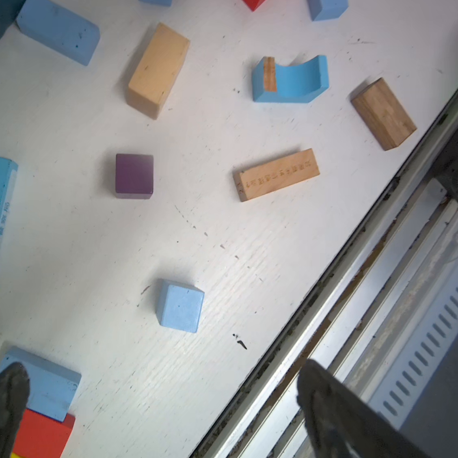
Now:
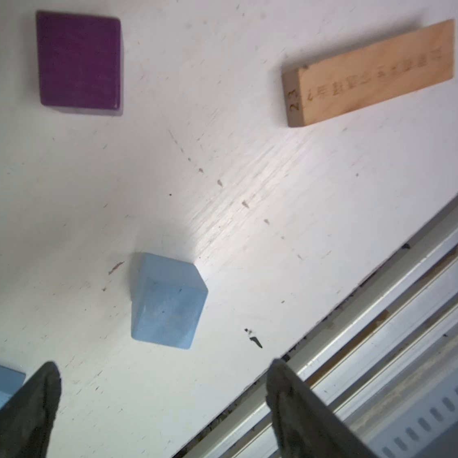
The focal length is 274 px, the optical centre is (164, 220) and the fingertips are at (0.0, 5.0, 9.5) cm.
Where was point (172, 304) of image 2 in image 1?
[183, 301]
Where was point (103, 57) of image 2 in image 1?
[145, 172]
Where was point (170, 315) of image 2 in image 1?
[183, 308]
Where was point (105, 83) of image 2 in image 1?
[147, 182]
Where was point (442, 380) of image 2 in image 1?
[384, 375]
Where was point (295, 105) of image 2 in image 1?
[241, 190]
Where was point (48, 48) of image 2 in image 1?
[120, 168]
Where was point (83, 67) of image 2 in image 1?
[136, 176]
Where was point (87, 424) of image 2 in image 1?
[123, 422]
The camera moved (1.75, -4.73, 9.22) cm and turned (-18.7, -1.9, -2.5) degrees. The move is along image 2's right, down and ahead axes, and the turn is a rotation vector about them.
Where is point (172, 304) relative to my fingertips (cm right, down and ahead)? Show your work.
In image 1: (183, 301)
Lens distortion: small
Corrected for the turn = (183, 301) rotated by (18.7, 1.9, 2.5) degrees = (190, 210)
Shift in y = 210 - 304 = -94 px
Pixels from centre = 210 - 220 = -10 px
Depth = (focal length * move down - pixels from centre * move ahead) / shift = (274 * (-4.73) - (-10) * 9.22) / (-94) = (-1296.02 - (-92.2)) / (-94) = -1203.82 / (-94) = 12.8 cm
Right of the camera ≈ 0.4 cm
Down from the camera ≈ 3.7 cm
From the fingertips = (right, down, depth) - fingertips = (0.4, 3.7, 12.8) - (0.0, 5.0, 9.5) = (0.4, -1.3, 3.3) cm
If I closed now, would that point be between the fingertips? no
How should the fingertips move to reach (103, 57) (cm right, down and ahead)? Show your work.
In image 1: (145, 172)
Lens distortion: small
Corrected for the turn = (145, 172) rotated by (18.7, 1.9, 2.5) degrees = (157, 70)
Shift in x = 157 - 103 = 54 px
Pixels from centre = 157 - 164 = -7 px
Depth = (focal length * move right - pixels from centre * move ahead) / shift = (274 * 1.75 - (-7) * 9.22) / 54 = (479.5 - (-64.54)) / 54 = 544.04 / 54 = 10.1 cm
Right of the camera ≈ -2.3 cm
Down from the camera ≈ -5.6 cm
From the fingertips = (right, down, depth) - fingertips = (-2.3, -5.6, 10.1) - (0.0, 5.0, 9.5) = (-2.3, -10.6, 0.6) cm
If I closed now, would that point be between the fingertips? no
